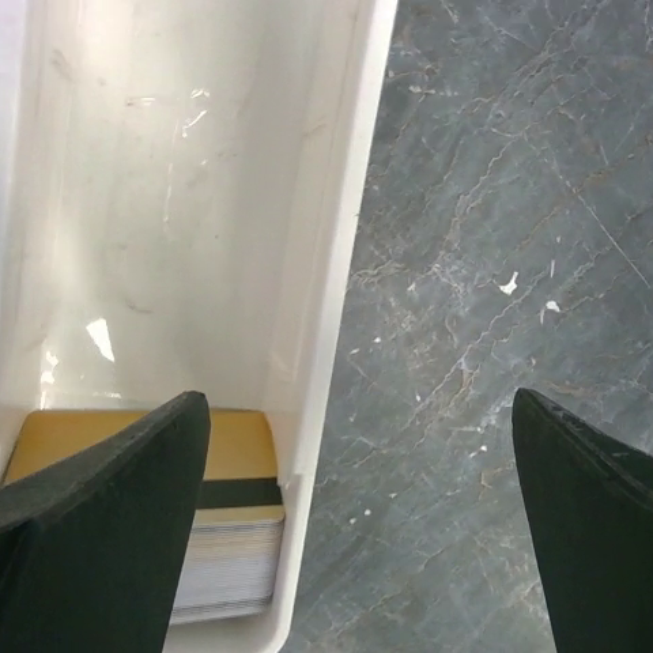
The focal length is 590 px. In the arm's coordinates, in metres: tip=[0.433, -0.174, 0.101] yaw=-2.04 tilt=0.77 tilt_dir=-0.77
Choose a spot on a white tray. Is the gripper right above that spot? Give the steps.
White tray: pixel (181, 109)
Where the gripper would land: (306, 350)
Offset right in the image: about -0.040 m
Offset up in the image: about 0.085 m
Image right, in the arm's axes = (cos(yaw), sin(yaw)) = (cos(-2.04), sin(-2.04)) = (-0.452, -0.892)
Image up, in the arm's axes = (-sin(yaw), cos(yaw)) = (0.892, -0.452)
Move = offset right * image right + offset up * image up = -0.040 * (-0.452, -0.892) + 0.085 * (0.892, -0.452) = (0.094, -0.003) m
Goal = tip + move = (0.433, -0.174) + (0.094, -0.003) = (0.527, -0.177) m
Distance to move = sqrt(0.094^2 + (-0.003)^2) = 0.094 m
Lined up (within 0.02 m)? 0.094 >= 0.02, so no
